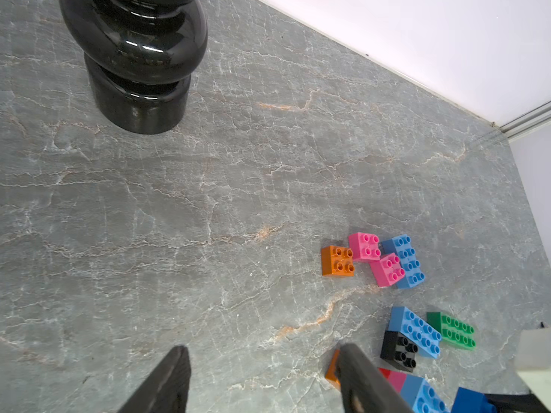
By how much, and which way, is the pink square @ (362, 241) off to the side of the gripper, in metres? 0.130 m right
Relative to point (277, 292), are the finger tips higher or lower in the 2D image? lower
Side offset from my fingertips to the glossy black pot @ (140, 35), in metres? 0.087 m left
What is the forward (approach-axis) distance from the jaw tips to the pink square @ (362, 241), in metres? 0.209 m
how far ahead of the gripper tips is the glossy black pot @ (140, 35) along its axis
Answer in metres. 0.157 m
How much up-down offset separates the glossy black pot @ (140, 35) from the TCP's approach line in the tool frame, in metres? 0.115 m up
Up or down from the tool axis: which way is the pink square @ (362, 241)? down
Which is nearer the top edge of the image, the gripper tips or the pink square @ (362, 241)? the pink square @ (362, 241)
